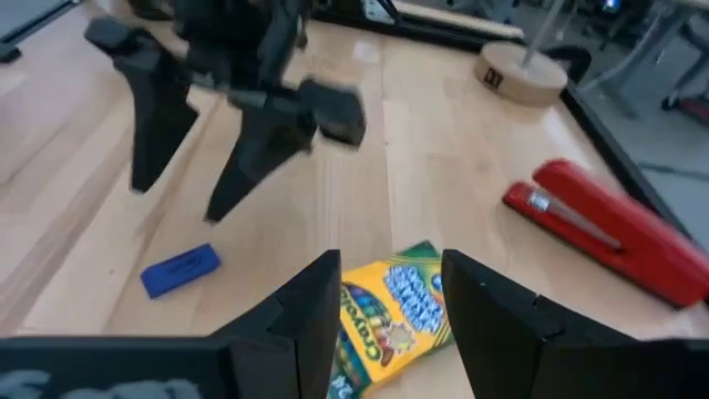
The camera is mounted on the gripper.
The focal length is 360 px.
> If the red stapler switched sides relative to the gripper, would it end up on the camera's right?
No.
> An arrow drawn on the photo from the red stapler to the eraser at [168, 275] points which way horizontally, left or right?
Left.
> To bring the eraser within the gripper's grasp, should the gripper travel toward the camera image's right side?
No.
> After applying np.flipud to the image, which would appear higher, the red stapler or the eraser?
The eraser.
